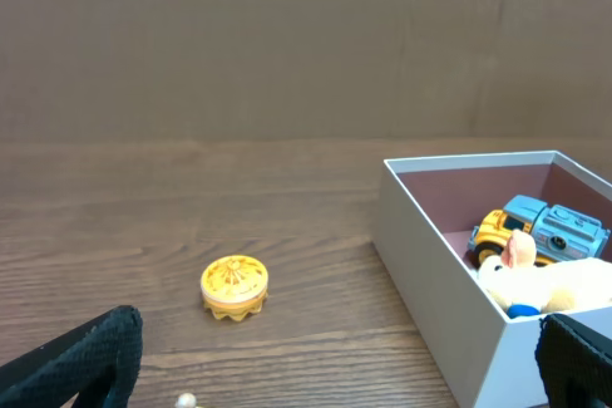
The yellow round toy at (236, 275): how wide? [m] Approximately 0.049 m
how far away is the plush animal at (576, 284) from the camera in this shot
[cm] Approximately 28.8 cm
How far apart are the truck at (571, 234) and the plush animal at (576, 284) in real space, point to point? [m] Approximately 0.056 m
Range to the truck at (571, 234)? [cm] Approximately 33.0 cm
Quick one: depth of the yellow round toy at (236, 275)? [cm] Approximately 31.8 cm
